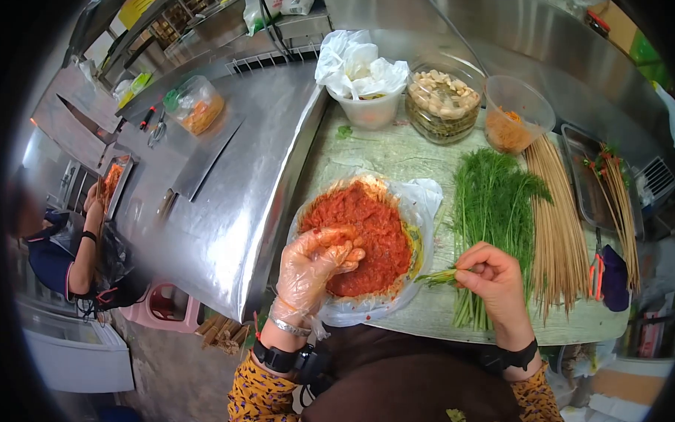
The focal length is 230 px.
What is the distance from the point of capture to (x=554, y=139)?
0.383 metres

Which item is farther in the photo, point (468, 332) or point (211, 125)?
point (211, 125)

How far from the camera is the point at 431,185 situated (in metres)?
0.405

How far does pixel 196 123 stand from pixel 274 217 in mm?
361

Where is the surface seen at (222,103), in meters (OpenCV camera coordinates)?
(-0.311, -0.288, 0.505)

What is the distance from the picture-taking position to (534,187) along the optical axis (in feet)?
1.153

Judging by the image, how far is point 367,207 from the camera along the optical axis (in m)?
0.394

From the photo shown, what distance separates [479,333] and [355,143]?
0.468 m

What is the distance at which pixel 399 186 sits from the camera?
0.411 meters

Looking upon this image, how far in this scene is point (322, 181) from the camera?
1.589ft

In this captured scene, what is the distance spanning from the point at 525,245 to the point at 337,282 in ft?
1.201

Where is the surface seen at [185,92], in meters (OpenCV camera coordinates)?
(-0.438, -0.341, 0.481)

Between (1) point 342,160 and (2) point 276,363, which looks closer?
(2) point 276,363

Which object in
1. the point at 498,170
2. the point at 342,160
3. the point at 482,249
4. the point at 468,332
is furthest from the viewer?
the point at 342,160

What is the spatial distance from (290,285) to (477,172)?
1.261ft

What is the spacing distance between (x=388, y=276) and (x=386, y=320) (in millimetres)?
97

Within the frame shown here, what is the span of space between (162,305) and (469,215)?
1.620m

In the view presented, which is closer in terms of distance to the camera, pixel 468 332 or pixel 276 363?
pixel 276 363

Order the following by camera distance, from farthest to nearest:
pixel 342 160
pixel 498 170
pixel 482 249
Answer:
pixel 342 160, pixel 498 170, pixel 482 249

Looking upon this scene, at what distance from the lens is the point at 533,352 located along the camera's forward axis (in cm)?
18.3

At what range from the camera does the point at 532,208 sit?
13.81 inches

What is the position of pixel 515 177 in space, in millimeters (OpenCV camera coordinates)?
(376, -78, 376)

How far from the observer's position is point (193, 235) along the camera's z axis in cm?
37.2
